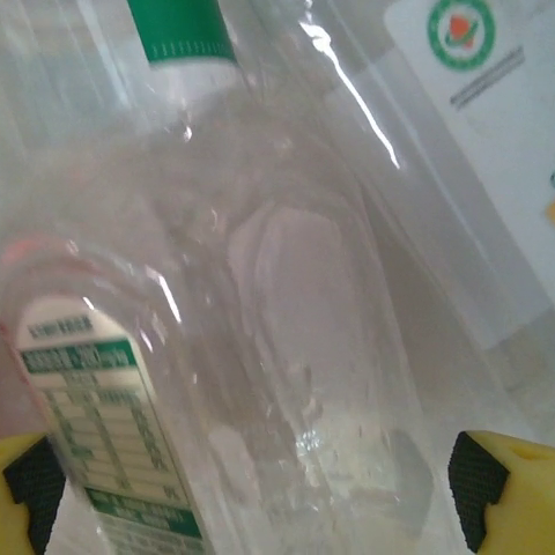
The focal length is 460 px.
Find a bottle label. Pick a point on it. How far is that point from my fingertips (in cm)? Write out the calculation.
Where the fingertips would meet: at (258, 454), depth ≈ 9.3 cm
Bottle label: at (177, 29), depth ≈ 11.2 cm
Ahead = object depth - fingertip depth = 11.2 - 9.3 = 1.9 cm
Right of the fingertips ≈ -2.0 cm
Down from the fingertips ≈ -9.8 cm
Straight-line distance = √(ahead² + right² + down²) = √(1.9² + (-2.0)² + (-9.8)²) = 10.2 cm
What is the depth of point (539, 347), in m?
0.134
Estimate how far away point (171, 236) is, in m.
0.118
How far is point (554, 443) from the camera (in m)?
0.140
